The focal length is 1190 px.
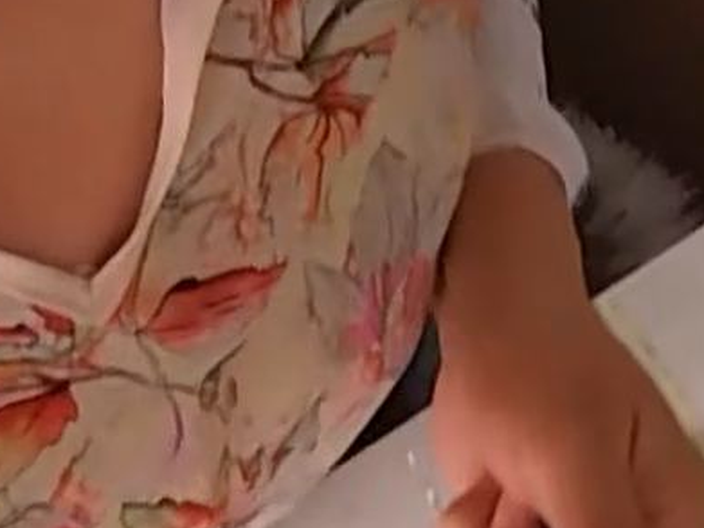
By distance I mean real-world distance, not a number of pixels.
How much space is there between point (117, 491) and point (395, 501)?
7.31 inches

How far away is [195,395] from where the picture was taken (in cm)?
27.0

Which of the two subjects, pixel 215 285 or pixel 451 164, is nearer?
pixel 215 285

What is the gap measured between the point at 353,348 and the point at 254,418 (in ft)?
0.114

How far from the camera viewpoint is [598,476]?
27.3cm

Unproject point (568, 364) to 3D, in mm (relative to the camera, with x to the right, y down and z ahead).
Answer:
(53, 25, 294)

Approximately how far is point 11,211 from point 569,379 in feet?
0.459

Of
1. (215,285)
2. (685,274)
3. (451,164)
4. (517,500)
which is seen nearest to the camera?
(215,285)

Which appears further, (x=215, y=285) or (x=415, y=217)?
(x=415, y=217)

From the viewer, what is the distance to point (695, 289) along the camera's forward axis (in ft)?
1.547

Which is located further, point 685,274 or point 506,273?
point 685,274

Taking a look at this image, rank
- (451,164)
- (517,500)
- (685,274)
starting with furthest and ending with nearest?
1. (685,274)
2. (451,164)
3. (517,500)

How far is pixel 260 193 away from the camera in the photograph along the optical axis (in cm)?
26.9

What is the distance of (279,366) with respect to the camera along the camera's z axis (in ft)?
0.994

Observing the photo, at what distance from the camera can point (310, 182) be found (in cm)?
27.1

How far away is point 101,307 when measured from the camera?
0.812ft

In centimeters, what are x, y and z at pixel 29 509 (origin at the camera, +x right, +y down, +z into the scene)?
(-7.3, 5.5, 26.6)

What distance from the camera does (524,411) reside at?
0.288 m

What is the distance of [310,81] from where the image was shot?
0.273 meters

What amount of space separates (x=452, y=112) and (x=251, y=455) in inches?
4.26

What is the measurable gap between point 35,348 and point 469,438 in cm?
12.1

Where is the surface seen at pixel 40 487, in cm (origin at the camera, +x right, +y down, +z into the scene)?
(-7.0, 5.0, 26.4)

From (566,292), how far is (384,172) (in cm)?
5.9
